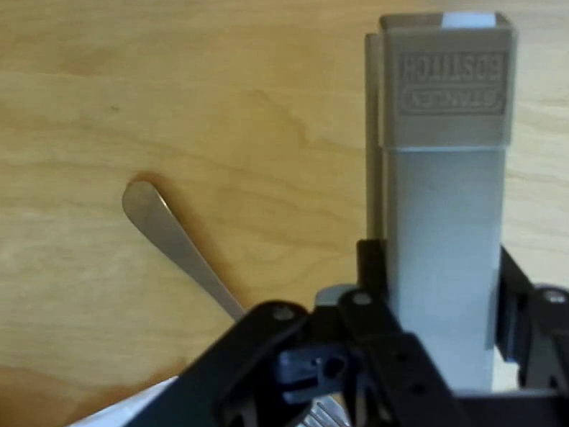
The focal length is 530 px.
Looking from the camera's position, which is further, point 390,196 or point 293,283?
point 293,283

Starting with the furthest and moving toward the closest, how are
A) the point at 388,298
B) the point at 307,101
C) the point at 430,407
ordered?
the point at 307,101 > the point at 388,298 > the point at 430,407

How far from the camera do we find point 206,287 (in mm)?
304

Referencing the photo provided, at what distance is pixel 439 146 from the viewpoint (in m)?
0.122

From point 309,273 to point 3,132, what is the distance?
216mm

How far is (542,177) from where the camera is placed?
0.251 m

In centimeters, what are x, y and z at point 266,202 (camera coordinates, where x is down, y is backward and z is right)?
(-0.6, -29.8, -1.0)

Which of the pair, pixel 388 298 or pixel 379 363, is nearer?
pixel 379 363

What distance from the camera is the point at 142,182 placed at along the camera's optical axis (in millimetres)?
318

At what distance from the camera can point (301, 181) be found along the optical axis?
0.291 metres

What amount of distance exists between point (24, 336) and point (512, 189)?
30.4 centimetres

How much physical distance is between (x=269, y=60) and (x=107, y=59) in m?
0.102

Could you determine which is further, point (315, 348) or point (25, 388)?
point (25, 388)

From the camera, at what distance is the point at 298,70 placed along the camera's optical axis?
291 mm

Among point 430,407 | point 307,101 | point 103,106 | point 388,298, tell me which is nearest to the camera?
point 430,407

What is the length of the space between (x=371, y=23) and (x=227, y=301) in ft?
0.561

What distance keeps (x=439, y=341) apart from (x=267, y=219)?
0.168 metres

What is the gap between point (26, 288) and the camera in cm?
34.7

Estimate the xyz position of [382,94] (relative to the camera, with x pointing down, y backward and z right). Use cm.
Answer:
(-2.8, -12.1, 2.3)

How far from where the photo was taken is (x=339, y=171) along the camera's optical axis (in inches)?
11.20

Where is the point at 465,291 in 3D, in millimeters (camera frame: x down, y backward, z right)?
(21, -135, 48)

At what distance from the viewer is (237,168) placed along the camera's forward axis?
303 millimetres
